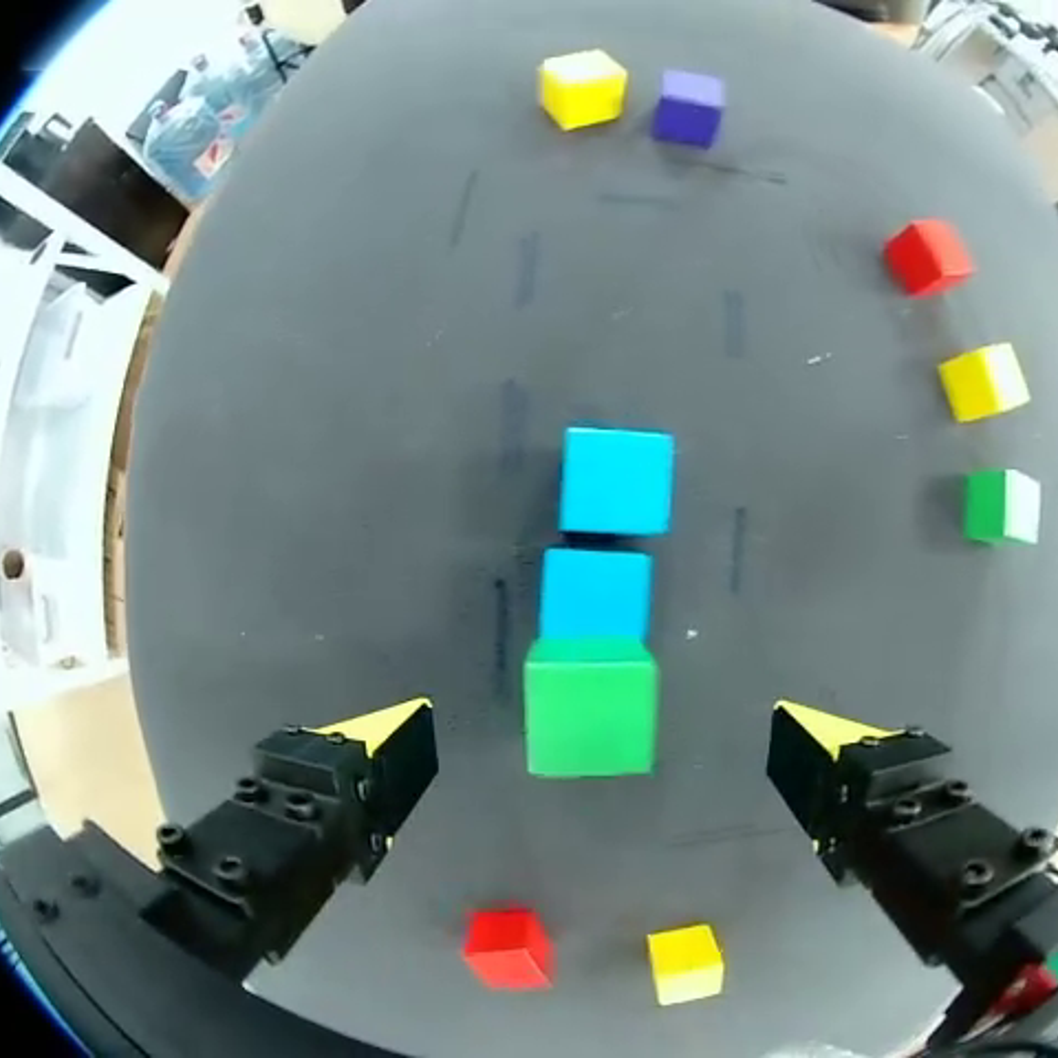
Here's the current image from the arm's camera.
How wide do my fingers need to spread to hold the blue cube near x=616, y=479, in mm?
It's about 31 mm across.
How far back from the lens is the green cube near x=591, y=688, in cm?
Depth: 10.3 cm.
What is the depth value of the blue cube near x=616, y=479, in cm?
Somewhere near 13.2 cm.
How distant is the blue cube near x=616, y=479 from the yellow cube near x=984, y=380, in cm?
Approximately 17.6 cm.
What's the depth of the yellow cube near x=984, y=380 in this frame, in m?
0.146 m from the camera.
